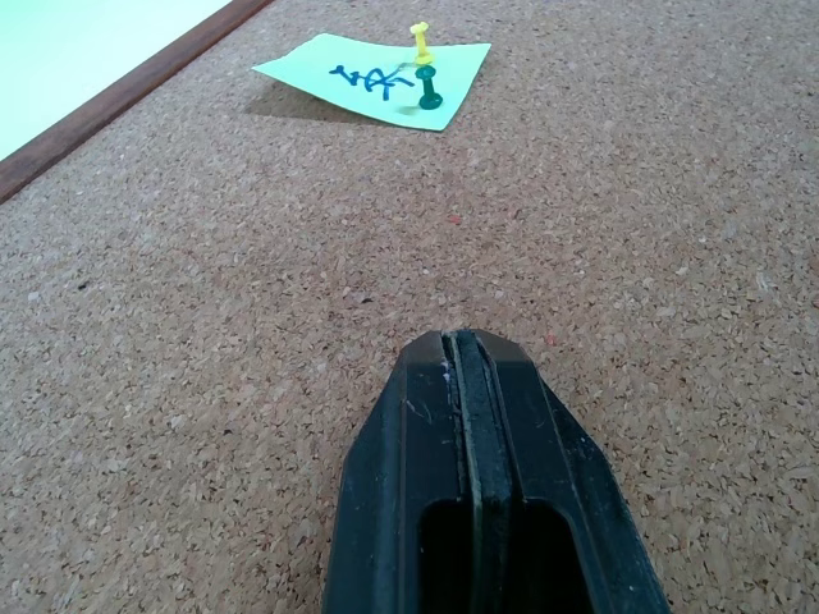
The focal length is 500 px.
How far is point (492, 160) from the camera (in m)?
0.150
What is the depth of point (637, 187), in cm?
13.6
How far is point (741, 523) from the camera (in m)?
0.084
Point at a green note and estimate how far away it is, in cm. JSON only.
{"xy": [365, 77], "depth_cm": 18.6}
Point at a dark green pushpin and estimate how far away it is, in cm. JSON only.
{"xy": [430, 101], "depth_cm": 17.2}
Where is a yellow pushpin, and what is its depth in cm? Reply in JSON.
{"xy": [425, 58], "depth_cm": 18.7}
